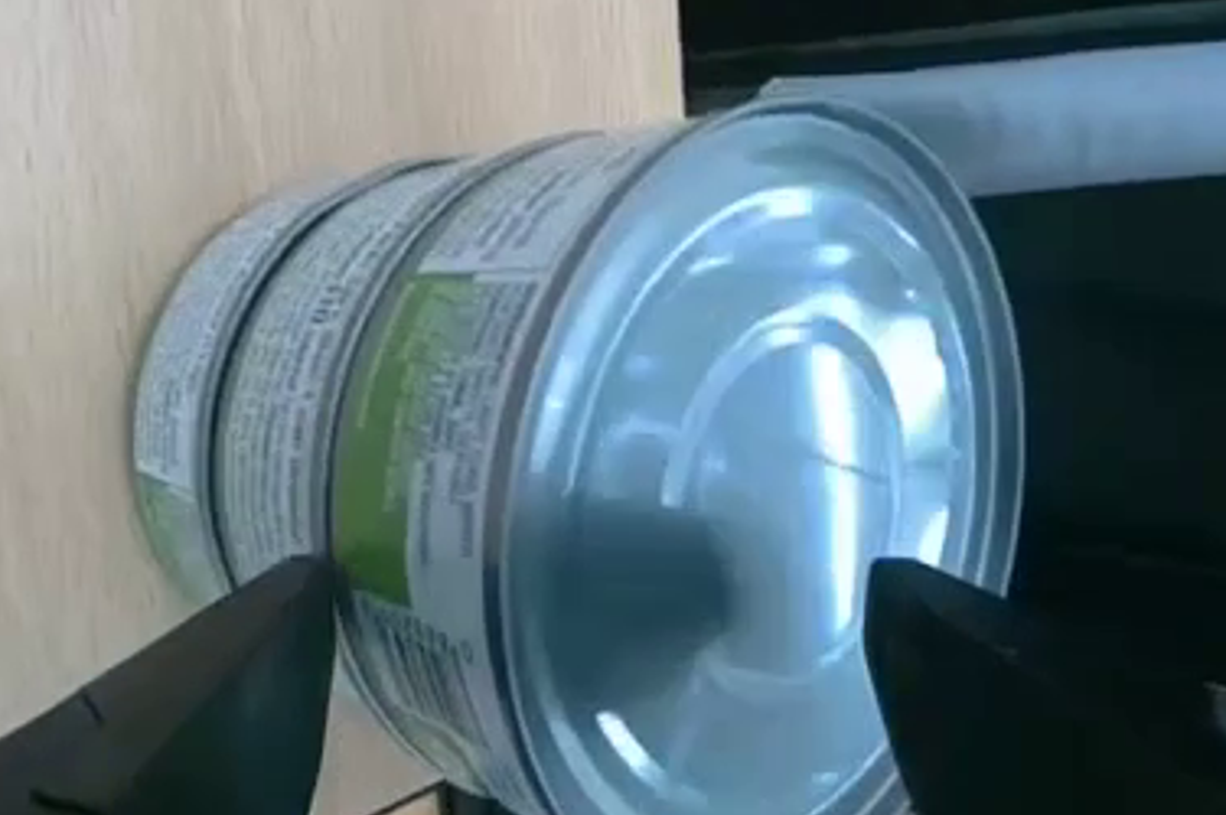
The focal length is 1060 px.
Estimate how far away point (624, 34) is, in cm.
21.1
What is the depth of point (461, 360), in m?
0.098
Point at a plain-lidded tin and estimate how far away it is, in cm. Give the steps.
Position in the image: (683, 402)
Edges: (526, 814), (838, 107)
Apparent size = √((838 - 526)² + (814 - 107)²) = 773 px
True size ≈ 7.6 cm
Distance = focal length · true size / apparent size = 1060 · 7.6 / 773 = 10.4 cm
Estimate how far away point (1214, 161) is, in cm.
81.3
